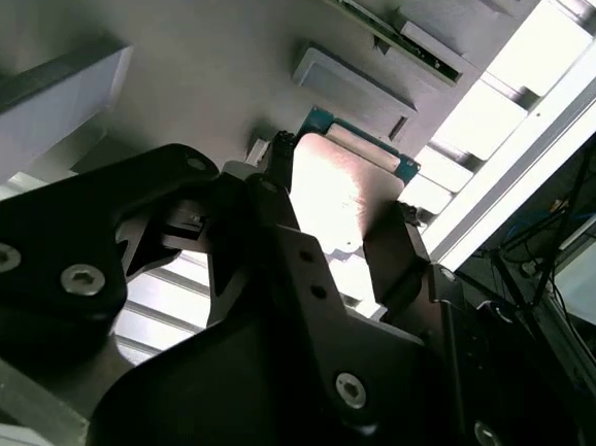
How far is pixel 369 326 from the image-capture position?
0.281ft

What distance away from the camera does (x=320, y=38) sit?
176 millimetres

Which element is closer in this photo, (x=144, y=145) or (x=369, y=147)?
(x=369, y=147)

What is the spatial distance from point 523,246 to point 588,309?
0.298 meters

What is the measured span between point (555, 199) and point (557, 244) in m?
0.238

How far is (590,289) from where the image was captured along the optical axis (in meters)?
1.193

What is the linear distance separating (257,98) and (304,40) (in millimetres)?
34

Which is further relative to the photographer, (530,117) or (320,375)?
(530,117)

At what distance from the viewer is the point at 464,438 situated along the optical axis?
0.063m

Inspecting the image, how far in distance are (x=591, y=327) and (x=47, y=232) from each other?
174.8 cm

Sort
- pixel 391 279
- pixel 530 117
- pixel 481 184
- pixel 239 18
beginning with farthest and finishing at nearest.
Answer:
1. pixel 481 184
2. pixel 530 117
3. pixel 239 18
4. pixel 391 279

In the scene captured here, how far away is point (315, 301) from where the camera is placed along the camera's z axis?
0.252 ft

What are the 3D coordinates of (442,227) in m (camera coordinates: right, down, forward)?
(0.086, 0.002, 0.240)

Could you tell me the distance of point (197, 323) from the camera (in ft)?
0.966

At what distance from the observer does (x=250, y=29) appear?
6.90 inches

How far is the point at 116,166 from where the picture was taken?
0.093 metres

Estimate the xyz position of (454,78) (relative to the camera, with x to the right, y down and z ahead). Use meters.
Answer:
(0.063, -0.058, 0.161)

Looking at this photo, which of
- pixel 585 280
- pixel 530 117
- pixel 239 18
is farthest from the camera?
pixel 585 280

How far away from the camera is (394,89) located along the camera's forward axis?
7.31 inches

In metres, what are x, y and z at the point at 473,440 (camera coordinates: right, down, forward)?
(0.028, 0.034, 0.064)

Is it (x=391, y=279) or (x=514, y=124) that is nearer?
(x=391, y=279)

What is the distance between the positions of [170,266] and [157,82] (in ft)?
0.395

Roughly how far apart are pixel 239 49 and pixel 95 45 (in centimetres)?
6.0
